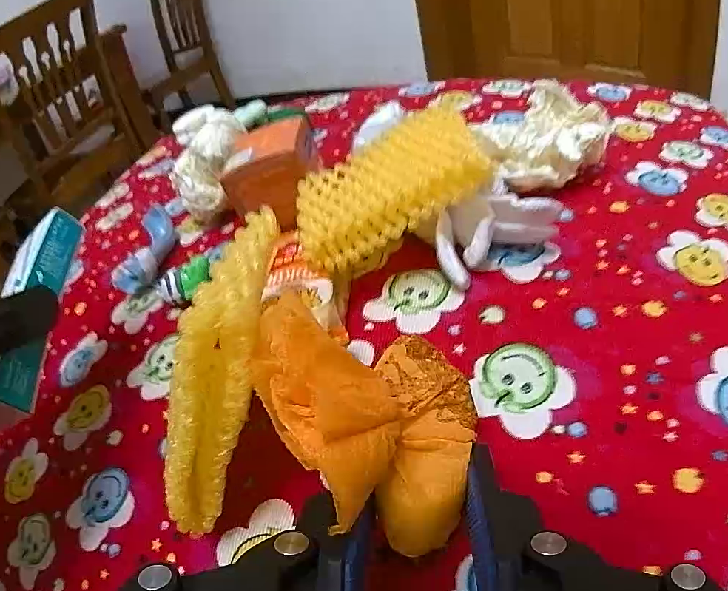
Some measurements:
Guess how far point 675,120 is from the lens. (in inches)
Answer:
10.5 inches
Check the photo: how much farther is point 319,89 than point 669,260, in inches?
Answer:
64.5 inches
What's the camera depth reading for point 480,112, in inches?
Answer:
12.3 inches
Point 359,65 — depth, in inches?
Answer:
64.5 inches
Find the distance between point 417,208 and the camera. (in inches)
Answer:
6.7 inches
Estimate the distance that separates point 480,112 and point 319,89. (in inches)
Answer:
66.7 inches
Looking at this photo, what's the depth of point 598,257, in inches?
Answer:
7.2 inches
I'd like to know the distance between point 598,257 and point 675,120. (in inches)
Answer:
7.6 inches
